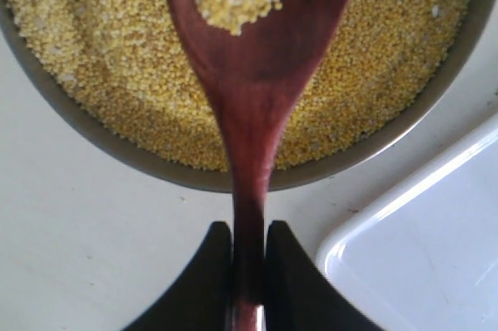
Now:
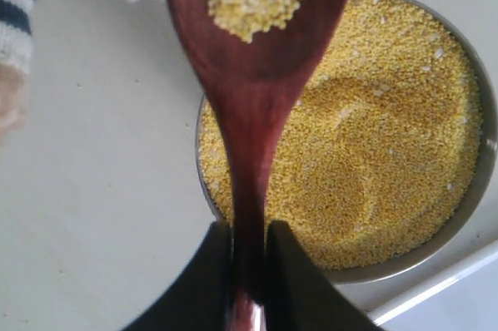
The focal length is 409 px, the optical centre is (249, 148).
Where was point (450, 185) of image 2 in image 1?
[436, 9]
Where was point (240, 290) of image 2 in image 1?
moved
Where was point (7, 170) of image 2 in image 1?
out of view
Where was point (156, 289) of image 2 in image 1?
[86, 224]
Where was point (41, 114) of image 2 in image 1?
out of view
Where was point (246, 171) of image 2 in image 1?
moved
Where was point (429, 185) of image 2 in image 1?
[402, 15]
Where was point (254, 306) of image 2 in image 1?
moved
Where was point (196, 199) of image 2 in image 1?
hidden
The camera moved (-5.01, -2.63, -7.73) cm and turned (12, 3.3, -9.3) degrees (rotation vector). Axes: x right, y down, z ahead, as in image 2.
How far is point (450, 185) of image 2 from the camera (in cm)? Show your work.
Match in image 1: (436, 9)
Lens distortion: small
Corrected for the turn = (436, 9) rotated by (-12, -3.3, 9.3) degrees = (414, 129)
Disparity in y = 129 - 185 = -56 px
Pixels from centre = 129 - 148 = -19 px
Depth = (focal length × move down - pixels from centre × move ahead) / disparity = (409 × (-2.63) - (-19) × (-7.73)) / (-56) = (-1075.67 - 146.87) / (-56) = -1222.54 / (-56) = 21.8 cm
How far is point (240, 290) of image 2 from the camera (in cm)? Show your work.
Match in image 1: it moved, so can't triangulate
Estimated depth ≈ 10.6 cm
